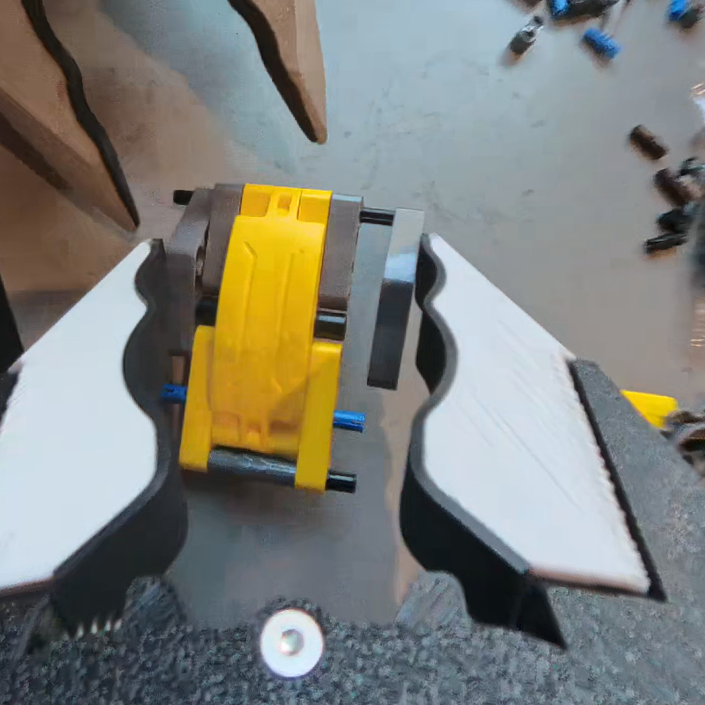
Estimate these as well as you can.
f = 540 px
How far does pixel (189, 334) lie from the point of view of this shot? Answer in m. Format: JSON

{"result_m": 0.141}

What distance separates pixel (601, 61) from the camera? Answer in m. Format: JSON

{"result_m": 0.230}

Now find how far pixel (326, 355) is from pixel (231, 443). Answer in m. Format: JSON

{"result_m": 0.034}

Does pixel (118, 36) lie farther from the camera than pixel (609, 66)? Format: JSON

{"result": false}

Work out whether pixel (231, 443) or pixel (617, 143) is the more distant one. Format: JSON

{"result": "pixel (617, 143)"}

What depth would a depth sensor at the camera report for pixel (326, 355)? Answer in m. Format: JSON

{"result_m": 0.139}

